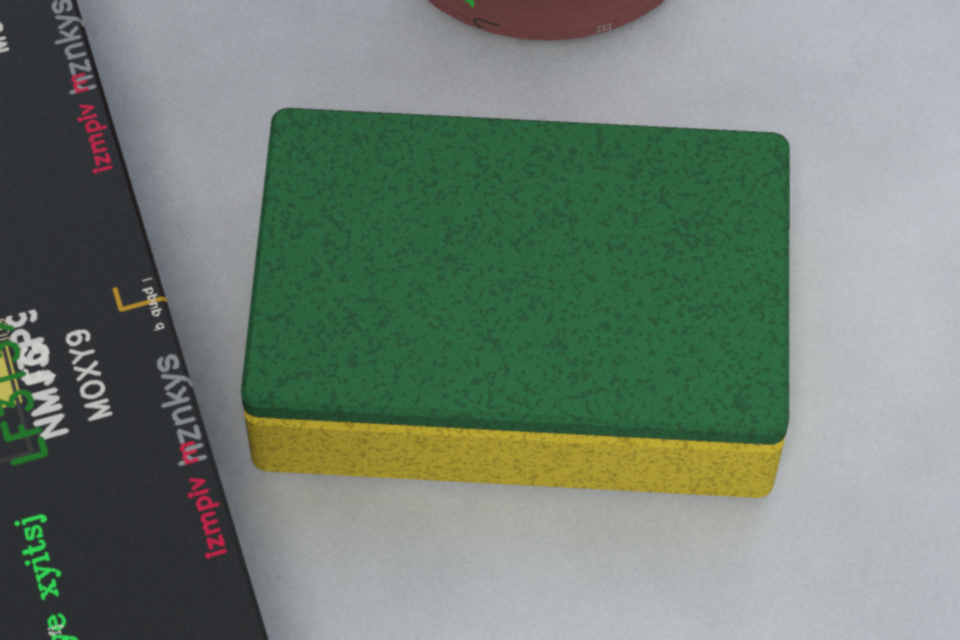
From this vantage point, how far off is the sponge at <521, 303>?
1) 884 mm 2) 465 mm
2
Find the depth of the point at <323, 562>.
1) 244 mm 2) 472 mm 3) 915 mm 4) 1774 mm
2
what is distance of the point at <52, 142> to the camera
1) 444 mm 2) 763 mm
1
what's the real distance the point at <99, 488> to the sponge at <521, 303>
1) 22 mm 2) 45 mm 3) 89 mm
3
